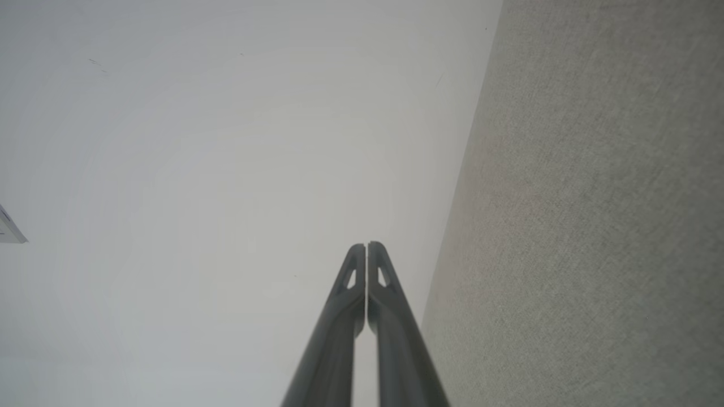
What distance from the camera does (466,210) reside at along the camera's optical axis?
36.5cm

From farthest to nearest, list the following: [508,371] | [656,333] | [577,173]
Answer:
[508,371] > [577,173] > [656,333]

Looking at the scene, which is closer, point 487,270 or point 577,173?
point 577,173

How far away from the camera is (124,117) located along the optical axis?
0.483 m

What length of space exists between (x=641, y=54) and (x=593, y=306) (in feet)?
0.452

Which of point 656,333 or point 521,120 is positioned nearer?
point 656,333

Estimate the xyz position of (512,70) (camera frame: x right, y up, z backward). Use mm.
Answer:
(147, 127, -268)

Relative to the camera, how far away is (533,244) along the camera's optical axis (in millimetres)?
216

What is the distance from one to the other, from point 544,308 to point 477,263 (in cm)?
11.8

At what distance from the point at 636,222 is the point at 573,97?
0.091m

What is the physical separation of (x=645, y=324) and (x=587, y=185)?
0.257 ft

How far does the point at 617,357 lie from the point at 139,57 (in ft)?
2.196

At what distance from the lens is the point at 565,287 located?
181 mm

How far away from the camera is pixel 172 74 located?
46.1cm

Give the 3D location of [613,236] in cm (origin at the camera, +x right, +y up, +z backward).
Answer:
(13.7, -1.9, -14.7)

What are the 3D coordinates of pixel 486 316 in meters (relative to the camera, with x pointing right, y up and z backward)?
(0.131, -0.121, -0.290)

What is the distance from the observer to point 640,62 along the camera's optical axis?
13.4 cm

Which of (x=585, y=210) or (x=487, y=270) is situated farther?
(x=487, y=270)

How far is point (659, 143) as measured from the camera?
0.406 ft

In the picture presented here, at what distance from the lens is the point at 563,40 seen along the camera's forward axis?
0.193 meters

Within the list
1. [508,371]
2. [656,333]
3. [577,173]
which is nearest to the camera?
[656,333]

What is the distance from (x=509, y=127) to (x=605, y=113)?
0.365 feet

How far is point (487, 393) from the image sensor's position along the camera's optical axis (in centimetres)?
28.0
